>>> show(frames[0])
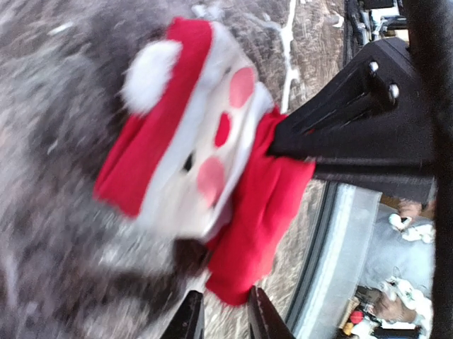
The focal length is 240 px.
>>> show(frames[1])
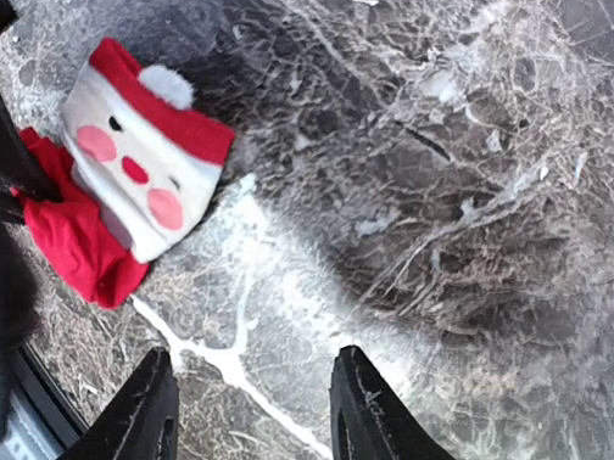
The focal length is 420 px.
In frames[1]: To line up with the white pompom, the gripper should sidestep left.
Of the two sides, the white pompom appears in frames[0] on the left.
